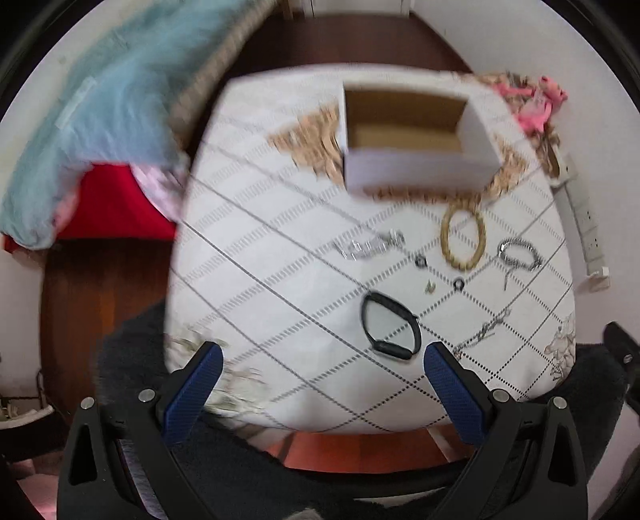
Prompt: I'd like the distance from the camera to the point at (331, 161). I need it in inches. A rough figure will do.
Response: Around 11 in.

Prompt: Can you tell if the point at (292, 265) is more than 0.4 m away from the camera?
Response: No.

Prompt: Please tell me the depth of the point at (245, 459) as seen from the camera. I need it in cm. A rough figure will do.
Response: Maybe 19 cm.

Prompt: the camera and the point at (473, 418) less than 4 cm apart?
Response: No.

